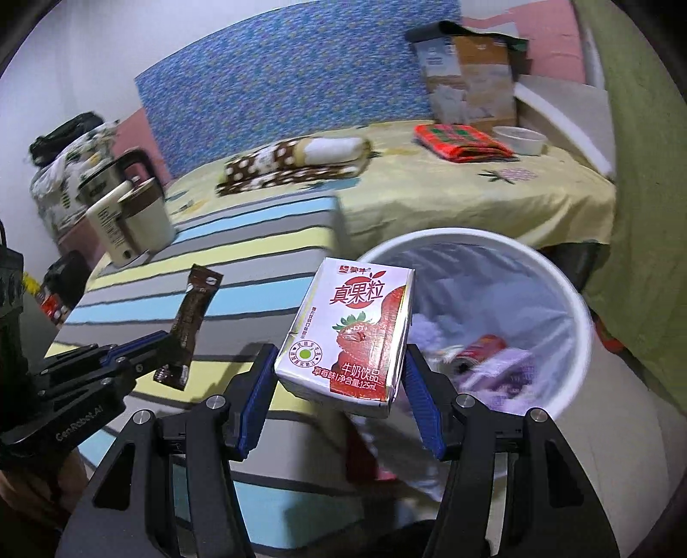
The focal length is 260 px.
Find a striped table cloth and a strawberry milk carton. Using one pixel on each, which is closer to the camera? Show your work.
Striped table cloth: pixel (296, 498), depth ~ 12.5 cm
Strawberry milk carton: pixel (342, 351), depth ~ 10.4 cm
Compare the depths: 10.4 < 12.5
Answer: strawberry milk carton
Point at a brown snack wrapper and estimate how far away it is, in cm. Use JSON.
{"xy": [204, 281], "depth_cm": 17.5}
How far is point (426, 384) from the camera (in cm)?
8.5
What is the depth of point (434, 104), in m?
1.069
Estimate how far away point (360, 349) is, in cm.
10.3
